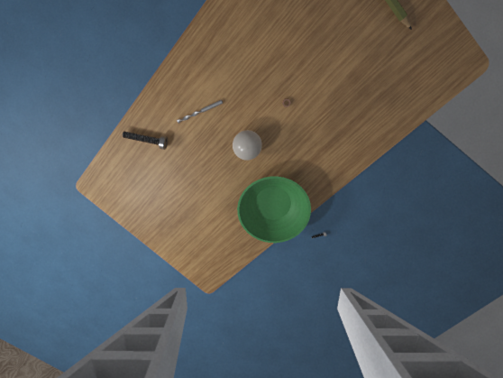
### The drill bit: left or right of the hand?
My answer: left.

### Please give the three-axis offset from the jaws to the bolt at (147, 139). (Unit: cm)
13.8 cm left, 1.7 cm up and 29.8 cm forward in the gripper frame.

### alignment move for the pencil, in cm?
16.2 cm right and 17.0 cm up to line up with the pencil.

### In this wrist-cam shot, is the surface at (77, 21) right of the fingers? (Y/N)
N.

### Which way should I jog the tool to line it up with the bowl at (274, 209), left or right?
My answer: right.

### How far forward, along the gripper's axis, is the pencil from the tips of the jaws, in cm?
About 27.0 cm, forward only.

